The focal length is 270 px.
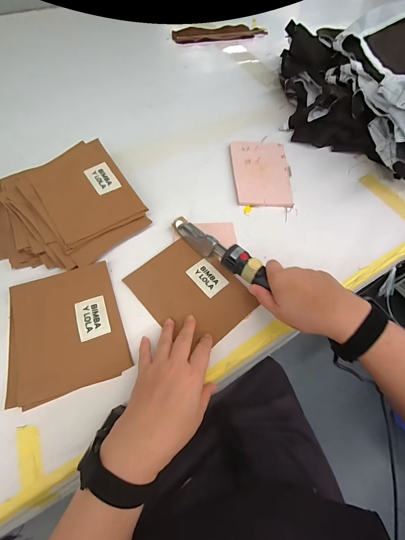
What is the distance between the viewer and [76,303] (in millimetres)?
391

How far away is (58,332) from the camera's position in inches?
14.37

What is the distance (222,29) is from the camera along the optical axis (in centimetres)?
88.3

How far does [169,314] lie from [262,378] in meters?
0.344

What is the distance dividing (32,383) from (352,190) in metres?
0.637

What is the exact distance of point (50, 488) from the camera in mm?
302

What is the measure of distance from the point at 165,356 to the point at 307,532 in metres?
0.212

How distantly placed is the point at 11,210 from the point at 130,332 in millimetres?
291

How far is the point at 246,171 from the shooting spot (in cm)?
54.6

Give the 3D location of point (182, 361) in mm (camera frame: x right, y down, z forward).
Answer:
(-23, 106, 312)

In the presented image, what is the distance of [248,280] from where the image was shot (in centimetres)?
38.5

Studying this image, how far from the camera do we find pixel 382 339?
278 mm

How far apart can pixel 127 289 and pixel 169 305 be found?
0.070 m

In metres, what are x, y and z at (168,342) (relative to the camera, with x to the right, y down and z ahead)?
(-0.043, 0.092, 0.344)

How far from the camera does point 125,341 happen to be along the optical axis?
14.75 inches

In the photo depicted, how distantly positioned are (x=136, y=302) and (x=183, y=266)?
3.57 inches

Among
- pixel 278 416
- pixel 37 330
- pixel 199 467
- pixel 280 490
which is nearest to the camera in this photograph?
pixel 280 490

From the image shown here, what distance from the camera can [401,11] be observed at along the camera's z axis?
0.568 meters

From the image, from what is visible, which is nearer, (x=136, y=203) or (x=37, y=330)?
(x=37, y=330)

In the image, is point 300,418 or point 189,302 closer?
point 189,302

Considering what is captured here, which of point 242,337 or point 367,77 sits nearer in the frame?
point 242,337

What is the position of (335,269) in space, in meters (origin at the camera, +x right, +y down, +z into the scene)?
(0.223, 0.000, 0.453)

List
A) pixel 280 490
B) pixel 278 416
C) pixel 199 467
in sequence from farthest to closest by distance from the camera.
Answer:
1. pixel 278 416
2. pixel 199 467
3. pixel 280 490
